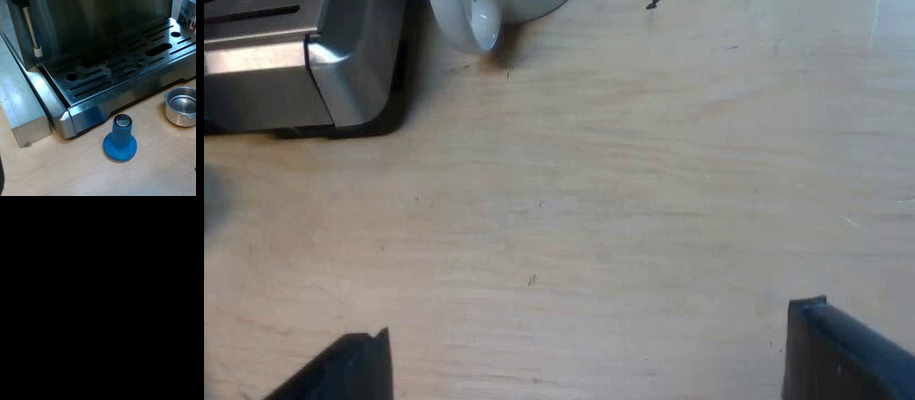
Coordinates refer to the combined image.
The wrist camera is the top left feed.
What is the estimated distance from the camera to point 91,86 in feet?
1.274

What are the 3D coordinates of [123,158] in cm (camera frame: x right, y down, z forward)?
(3.7, 8.6, 35.4)

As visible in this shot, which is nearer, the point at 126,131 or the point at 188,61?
the point at 126,131

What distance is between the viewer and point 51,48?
1.374 feet

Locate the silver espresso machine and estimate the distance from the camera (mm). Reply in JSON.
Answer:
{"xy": [83, 24], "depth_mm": 425}

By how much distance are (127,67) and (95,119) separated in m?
0.106

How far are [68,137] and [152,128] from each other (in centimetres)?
13.7

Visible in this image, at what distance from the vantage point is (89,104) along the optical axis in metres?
0.368

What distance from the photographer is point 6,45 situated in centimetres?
48.5

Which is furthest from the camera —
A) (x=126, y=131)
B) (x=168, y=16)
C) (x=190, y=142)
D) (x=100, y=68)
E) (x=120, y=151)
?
(x=168, y=16)

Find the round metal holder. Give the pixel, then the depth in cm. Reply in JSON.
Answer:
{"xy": [185, 106], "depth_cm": 40.9}

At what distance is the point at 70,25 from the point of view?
0.411 metres

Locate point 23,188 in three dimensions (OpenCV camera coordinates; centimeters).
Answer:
(-10.2, 12.4, 33.7)

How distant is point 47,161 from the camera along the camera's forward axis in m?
0.365

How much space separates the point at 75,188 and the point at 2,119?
17.7 centimetres

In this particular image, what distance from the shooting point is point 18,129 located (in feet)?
1.143

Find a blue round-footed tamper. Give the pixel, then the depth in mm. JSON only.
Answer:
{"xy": [120, 139], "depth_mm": 338}

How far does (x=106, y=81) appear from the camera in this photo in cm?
39.7

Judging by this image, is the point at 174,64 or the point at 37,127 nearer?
the point at 37,127

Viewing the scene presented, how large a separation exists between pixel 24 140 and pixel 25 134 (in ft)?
0.045
